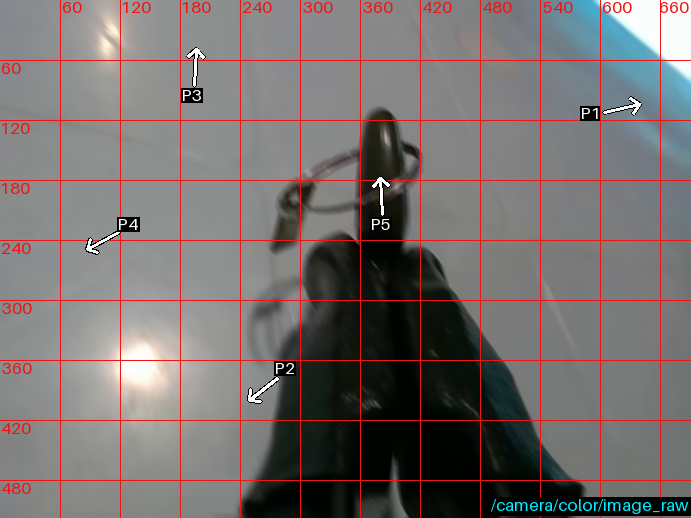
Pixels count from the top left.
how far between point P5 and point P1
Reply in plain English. roughly 0.403 metres
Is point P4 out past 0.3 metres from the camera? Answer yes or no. no
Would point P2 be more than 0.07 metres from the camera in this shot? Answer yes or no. yes
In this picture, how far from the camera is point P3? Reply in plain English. Roughly 0.174 metres from the viewpoint.
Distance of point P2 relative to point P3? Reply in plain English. Just about 0.141 metres.
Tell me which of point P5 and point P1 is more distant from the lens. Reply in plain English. That would be point P1.
